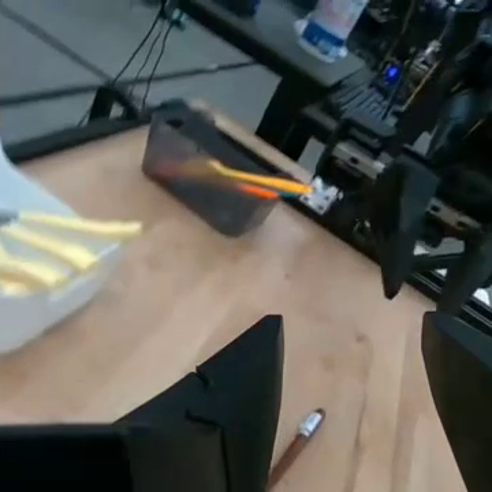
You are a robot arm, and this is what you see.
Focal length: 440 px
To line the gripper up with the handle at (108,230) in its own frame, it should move 18.4 cm to the left and 5.9 cm down.
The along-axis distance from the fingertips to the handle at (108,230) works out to 26.8 cm.
